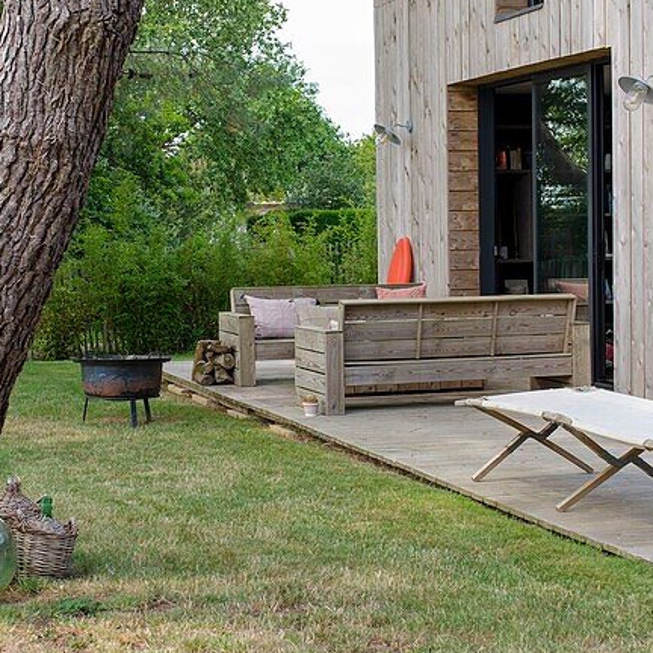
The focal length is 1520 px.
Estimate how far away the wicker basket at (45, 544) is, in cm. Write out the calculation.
Opposite edges: (15, 541), (76, 541)
Physical span ≈ 21.6 cm
Span in the image = 76 - 15 = 61 px
Distance = focal length · physical span / span in the image = 1520 · 21.6 / 61 = 538.2 cm
